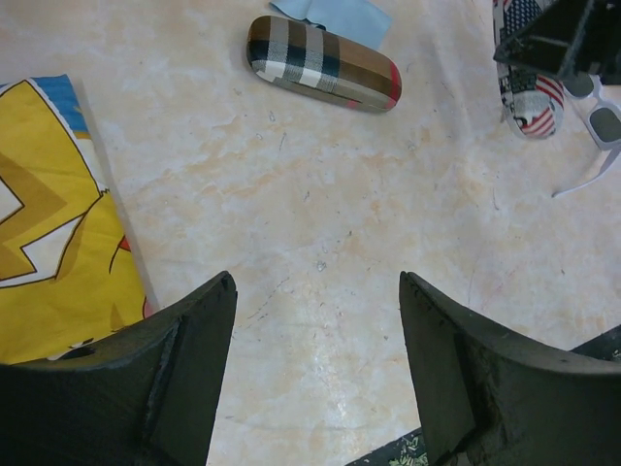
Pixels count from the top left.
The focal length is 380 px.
(1) Could you tell me how far to the left or right the light-blue cloth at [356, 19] is from the fingers?
Solution: 4.0cm right.
(2) To get my fingers lined up with the plaid case at [307, 60], which way and how far do I move sideways?
Solution: 1.1cm left.
(3) I need the approach-axis distance from the fingertips to the light-blue cloth.
Solution: 35.8cm.
